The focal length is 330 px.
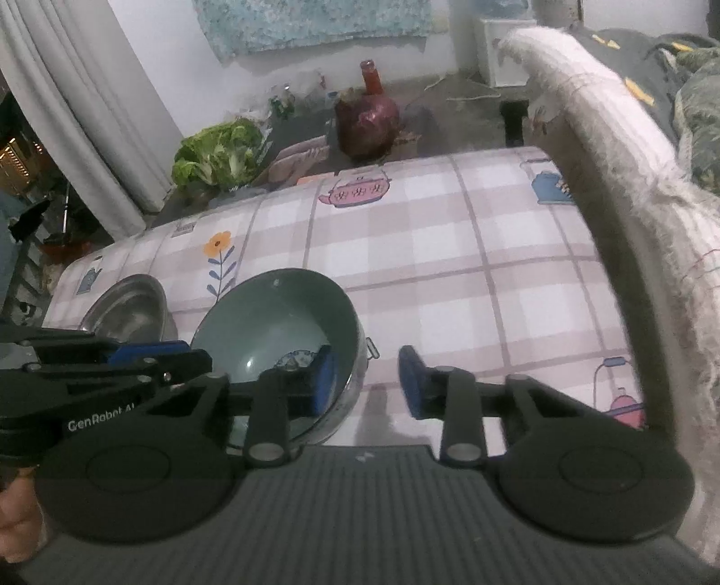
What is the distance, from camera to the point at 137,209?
1433 millimetres

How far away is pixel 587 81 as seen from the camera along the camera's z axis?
0.258 meters

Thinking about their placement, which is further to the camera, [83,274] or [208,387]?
[83,274]

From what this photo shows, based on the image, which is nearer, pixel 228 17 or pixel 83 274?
pixel 83 274

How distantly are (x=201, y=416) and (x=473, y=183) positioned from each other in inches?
11.89

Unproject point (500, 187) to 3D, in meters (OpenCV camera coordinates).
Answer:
(0.128, -0.081, 0.292)

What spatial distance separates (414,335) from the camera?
0.226 m

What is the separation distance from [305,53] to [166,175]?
1031 millimetres

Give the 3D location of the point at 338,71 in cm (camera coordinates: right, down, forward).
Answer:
(-14.6, -115.3, 166.7)

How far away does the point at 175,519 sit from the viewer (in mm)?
34

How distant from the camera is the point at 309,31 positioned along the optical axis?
4.794 feet

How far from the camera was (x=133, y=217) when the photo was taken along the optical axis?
1.399 m

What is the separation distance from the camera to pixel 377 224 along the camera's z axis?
0.989 feet

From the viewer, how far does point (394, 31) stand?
56.74 inches

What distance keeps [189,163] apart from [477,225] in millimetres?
484

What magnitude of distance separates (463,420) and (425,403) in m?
0.022

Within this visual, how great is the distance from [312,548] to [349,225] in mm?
288

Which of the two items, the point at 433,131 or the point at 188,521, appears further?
the point at 433,131

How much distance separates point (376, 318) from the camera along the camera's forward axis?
0.794 feet

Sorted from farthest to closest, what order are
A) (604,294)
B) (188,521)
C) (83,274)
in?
(83,274) → (604,294) → (188,521)

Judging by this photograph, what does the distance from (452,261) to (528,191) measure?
11.1cm

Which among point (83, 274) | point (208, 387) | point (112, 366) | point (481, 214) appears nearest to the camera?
point (208, 387)

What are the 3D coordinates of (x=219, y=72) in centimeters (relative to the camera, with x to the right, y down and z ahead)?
(-88.0, -122.4, 163.9)
